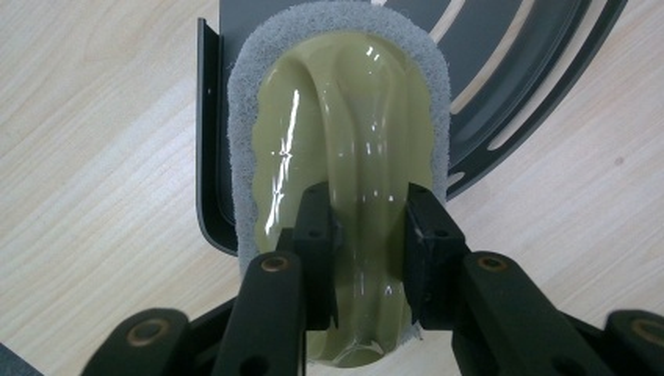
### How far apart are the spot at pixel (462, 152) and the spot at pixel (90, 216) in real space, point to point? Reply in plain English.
I get 24.6 cm.

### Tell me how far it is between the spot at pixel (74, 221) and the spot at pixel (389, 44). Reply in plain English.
Just about 23.1 cm.

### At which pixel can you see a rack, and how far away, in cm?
(531, 71), 21.6 cm

